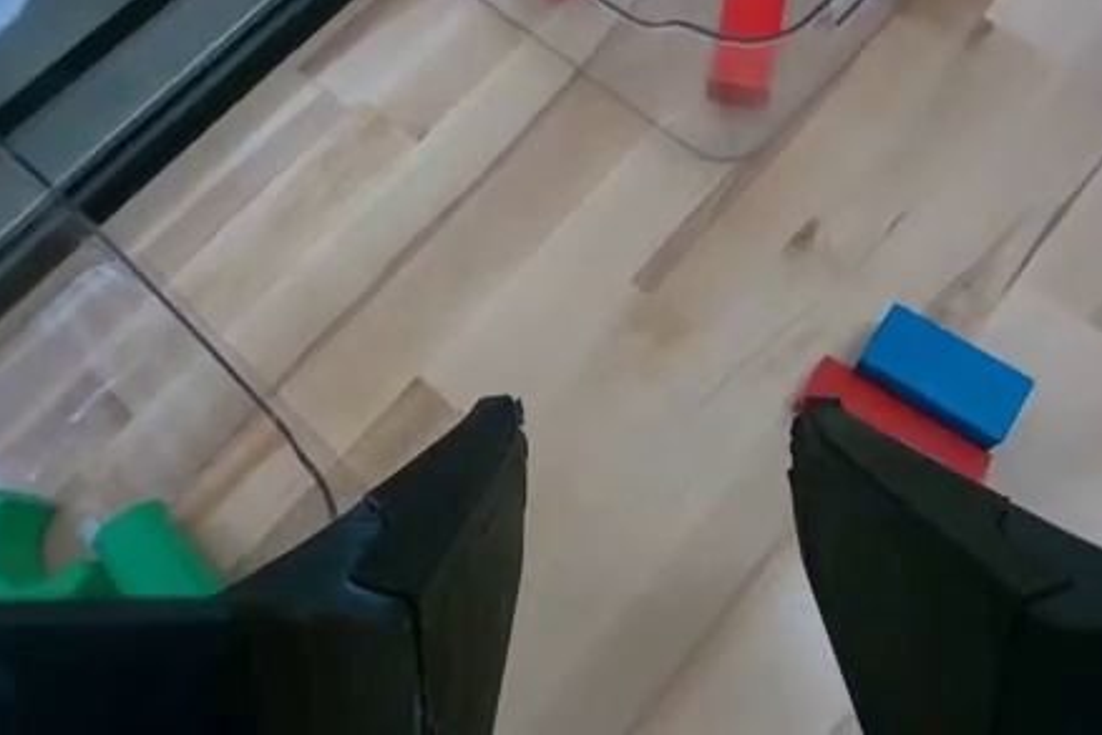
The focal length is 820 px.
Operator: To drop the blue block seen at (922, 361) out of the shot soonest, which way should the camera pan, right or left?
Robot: Left.
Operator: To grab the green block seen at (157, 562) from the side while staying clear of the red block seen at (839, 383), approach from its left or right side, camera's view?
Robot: Left.
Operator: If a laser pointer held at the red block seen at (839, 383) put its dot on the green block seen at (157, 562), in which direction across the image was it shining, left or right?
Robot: Left.
